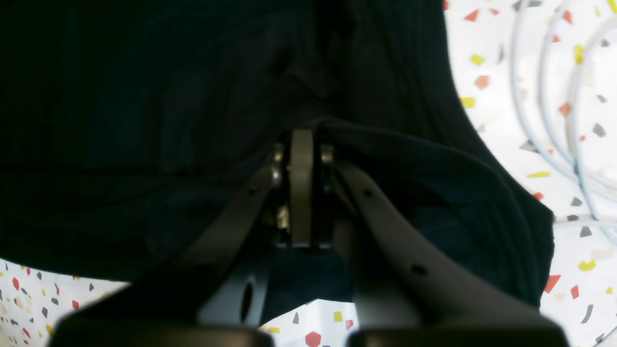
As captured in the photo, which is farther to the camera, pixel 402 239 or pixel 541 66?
pixel 541 66

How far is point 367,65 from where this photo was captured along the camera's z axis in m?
0.163

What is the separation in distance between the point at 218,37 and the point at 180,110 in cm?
5.7

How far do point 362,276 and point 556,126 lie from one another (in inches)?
7.01

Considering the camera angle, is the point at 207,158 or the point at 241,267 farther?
the point at 207,158

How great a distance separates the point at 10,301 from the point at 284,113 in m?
0.333

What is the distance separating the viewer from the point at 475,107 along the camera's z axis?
0.561 feet

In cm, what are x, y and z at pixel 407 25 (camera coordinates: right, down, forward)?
(6.0, -9.1, 16.1)

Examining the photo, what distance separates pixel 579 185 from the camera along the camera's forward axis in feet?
0.549

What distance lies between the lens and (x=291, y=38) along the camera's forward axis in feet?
0.557

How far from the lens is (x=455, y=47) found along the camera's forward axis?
17.0cm

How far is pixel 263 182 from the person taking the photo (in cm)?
9.0

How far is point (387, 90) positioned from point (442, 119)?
0.121ft

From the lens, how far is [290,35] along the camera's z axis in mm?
170

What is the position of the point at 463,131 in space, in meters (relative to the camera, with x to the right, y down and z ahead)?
(0.095, -0.026, 0.163)

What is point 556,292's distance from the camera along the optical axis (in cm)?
17.6

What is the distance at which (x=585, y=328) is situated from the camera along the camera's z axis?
0.573 feet

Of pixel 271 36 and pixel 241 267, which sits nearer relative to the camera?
pixel 241 267

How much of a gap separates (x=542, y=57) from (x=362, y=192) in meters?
0.171

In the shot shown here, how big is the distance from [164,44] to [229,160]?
0.306 feet

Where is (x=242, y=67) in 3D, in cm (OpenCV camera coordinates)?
(-4.5, -7.1, 17.7)
